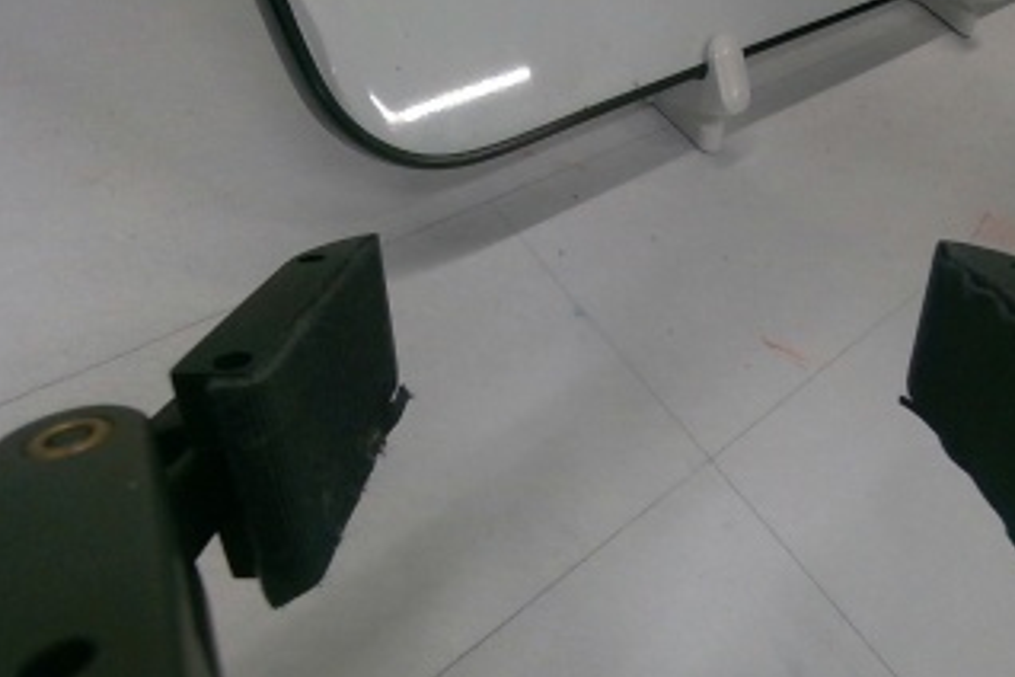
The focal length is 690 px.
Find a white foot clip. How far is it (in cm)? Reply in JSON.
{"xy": [700, 103], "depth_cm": 20.9}
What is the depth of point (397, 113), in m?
0.147
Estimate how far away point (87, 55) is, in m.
0.184
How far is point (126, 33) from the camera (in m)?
0.191
